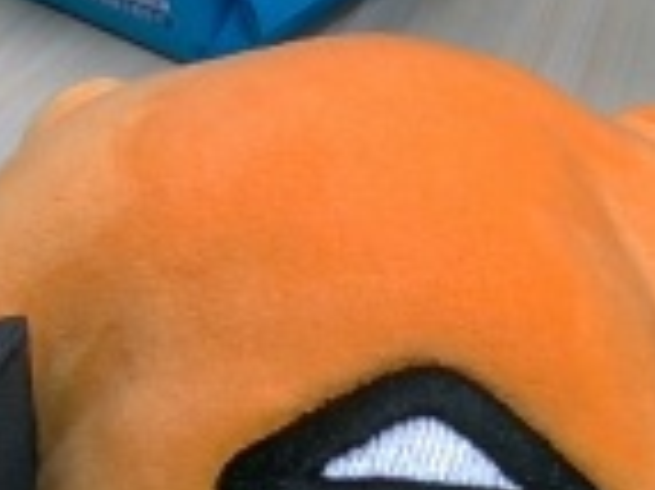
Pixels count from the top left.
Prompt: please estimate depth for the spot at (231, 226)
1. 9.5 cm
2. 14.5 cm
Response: 1

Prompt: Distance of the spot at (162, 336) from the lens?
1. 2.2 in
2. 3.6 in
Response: 2

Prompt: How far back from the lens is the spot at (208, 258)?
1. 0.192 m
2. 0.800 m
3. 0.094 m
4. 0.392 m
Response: 3

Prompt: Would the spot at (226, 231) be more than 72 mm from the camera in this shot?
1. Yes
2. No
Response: 1

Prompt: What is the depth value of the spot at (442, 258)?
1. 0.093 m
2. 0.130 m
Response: 1

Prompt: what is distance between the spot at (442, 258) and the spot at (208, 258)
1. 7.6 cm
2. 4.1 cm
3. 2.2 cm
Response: 3

